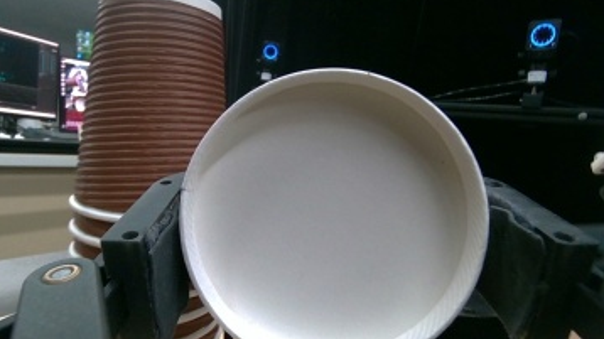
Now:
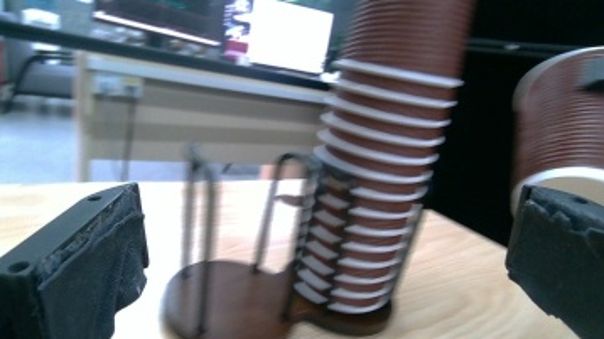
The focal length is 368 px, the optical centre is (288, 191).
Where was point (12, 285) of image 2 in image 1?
on the gripper
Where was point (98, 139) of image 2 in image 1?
out of view
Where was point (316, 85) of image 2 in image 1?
hidden
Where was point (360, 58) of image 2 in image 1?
[85, 199]
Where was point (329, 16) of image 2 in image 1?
hidden
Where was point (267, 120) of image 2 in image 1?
hidden
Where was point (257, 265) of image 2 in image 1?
out of view
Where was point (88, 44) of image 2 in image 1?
out of view
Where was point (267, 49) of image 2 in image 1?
hidden
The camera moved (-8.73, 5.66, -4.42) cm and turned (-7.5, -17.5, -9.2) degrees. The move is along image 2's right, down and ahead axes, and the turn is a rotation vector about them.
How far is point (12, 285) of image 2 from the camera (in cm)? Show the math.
In image 1: it moves with the camera, so can't triangulate
Depth by eye ≈ 5.4 cm
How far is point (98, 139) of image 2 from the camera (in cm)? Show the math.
In image 1: out of view, so can't triangulate
Depth by eye ≈ 142.3 cm
